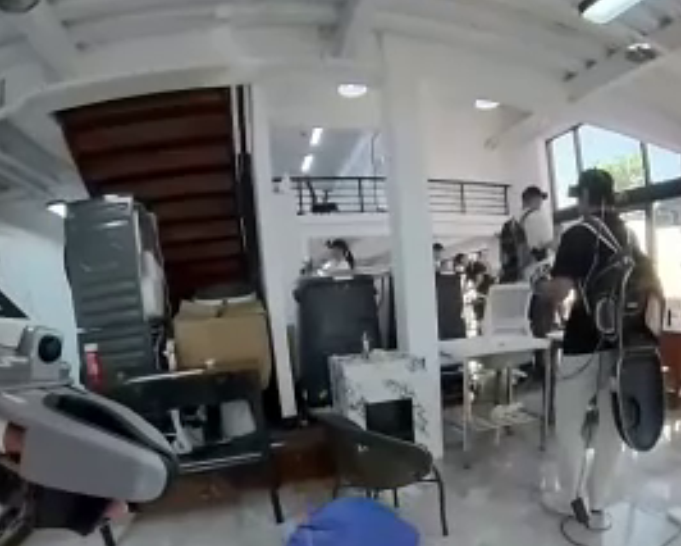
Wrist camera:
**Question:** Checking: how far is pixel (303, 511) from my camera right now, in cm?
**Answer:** approximately 187.4 centimeters

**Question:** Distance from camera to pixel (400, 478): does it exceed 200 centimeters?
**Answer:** no

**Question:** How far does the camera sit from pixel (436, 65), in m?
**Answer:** approximately 2.771 meters

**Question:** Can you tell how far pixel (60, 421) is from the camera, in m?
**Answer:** approximately 0.183 meters

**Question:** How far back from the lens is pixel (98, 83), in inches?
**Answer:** approximately 88.9 inches

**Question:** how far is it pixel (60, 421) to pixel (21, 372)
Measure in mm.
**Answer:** approximately 55 millimeters

